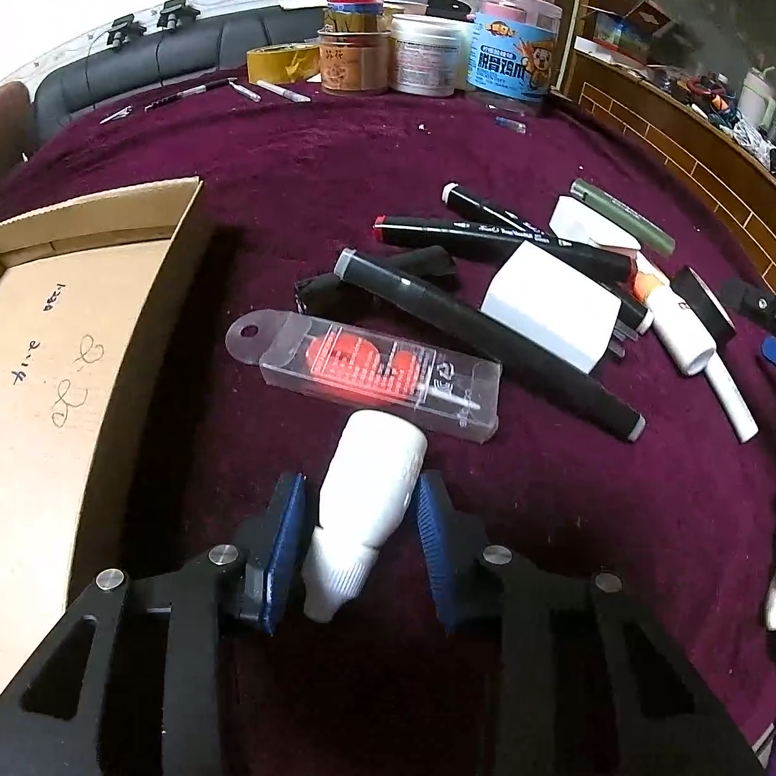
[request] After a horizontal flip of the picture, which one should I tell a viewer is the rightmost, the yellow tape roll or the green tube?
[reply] The yellow tape roll.
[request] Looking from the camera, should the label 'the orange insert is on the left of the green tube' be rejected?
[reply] No.
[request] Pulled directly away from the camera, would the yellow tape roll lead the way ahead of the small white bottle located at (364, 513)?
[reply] Yes.
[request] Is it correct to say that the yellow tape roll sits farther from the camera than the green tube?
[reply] Yes.
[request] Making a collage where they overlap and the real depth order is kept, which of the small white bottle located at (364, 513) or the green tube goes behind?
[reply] The green tube.
